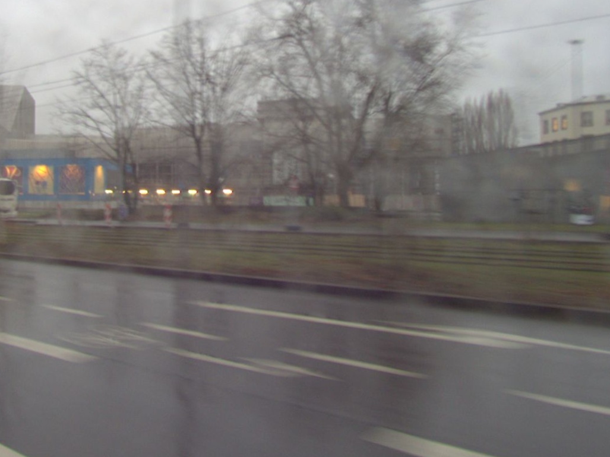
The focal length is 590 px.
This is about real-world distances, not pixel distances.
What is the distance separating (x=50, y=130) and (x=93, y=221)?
340 inches

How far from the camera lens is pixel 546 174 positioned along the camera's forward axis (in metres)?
39.4

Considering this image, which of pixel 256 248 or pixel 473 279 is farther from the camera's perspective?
pixel 256 248

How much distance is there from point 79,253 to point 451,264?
27.4 ft

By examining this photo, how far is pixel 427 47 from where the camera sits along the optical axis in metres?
9.57

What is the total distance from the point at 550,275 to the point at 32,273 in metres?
9.32

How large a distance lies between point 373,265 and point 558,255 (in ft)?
17.2

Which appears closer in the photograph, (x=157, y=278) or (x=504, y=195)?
(x=157, y=278)

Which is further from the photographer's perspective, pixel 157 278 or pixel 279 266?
pixel 279 266

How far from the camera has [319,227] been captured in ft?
122

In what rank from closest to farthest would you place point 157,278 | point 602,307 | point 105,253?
1. point 602,307
2. point 157,278
3. point 105,253

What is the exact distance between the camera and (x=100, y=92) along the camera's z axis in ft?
146

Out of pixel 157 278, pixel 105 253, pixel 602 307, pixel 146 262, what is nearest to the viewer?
pixel 602 307

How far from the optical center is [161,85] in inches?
1725

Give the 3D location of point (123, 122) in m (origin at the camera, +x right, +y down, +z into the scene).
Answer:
(-15.44, -8.76, 48.35)

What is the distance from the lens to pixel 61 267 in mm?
11834

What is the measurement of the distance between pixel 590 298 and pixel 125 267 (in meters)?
7.54

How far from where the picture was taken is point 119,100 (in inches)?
1784

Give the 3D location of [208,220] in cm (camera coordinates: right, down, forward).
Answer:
(-757, -57, 4548)

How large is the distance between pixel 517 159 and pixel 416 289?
33903 mm

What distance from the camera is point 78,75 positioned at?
45.4m

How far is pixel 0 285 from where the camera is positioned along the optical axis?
1509cm

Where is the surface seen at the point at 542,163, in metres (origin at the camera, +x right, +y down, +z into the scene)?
(14.25, -3.99, 39.43)
